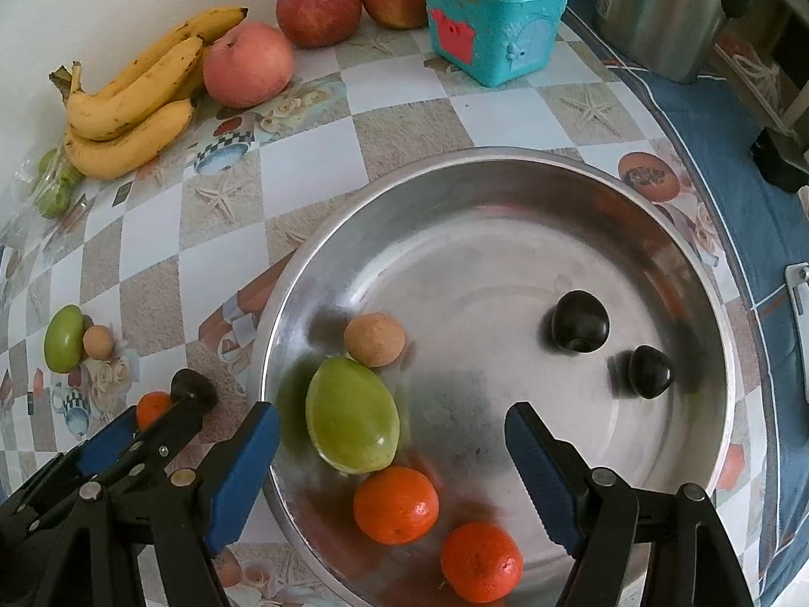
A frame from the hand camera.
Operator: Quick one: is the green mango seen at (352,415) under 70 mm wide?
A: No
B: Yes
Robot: B: Yes
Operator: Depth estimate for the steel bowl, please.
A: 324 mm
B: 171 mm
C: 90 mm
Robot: B: 171 mm
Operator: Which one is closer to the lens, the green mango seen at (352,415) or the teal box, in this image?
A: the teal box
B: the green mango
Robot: B: the green mango
